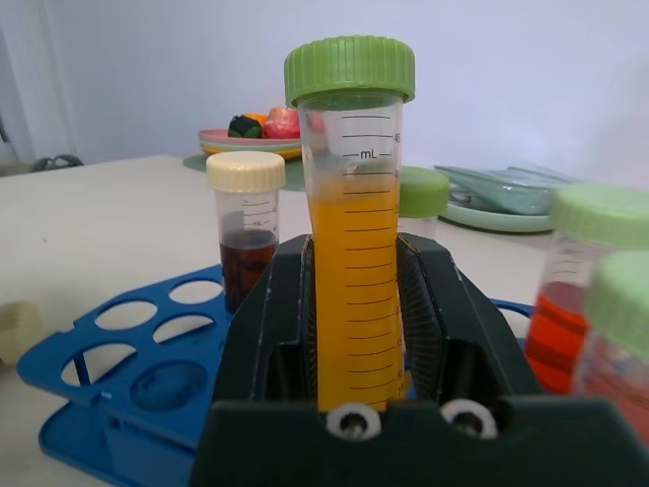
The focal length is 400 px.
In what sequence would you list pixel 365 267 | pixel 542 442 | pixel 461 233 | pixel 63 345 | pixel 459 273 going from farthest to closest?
pixel 461 233
pixel 63 345
pixel 365 267
pixel 459 273
pixel 542 442

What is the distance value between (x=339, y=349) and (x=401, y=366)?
0.02m

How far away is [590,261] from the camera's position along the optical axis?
13.3cm

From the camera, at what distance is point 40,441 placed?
0.536 feet

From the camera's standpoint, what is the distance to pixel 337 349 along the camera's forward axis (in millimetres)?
108

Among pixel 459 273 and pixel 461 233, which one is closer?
pixel 459 273

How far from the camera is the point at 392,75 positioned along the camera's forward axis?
8.6 cm

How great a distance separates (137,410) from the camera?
0.423 ft

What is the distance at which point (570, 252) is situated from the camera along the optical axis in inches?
5.40

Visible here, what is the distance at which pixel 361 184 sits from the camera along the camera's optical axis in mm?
95

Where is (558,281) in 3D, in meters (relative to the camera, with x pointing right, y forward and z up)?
(0.085, 0.143, -0.014)

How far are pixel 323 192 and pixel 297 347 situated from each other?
0.04 metres

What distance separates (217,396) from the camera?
0.209 feet

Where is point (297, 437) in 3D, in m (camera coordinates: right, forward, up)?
(-0.003, 0.053, -0.026)

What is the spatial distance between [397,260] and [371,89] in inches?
1.72

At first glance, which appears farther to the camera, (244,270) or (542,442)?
(244,270)

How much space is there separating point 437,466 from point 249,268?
13.7 cm

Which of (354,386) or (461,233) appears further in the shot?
(461,233)

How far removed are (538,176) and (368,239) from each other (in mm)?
449

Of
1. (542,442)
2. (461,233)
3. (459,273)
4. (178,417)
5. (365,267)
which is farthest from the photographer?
(461,233)

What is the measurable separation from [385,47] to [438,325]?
57 millimetres

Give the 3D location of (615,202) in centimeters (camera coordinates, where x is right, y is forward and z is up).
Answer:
(9.5, 12.7, 1.3)

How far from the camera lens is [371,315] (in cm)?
10.6
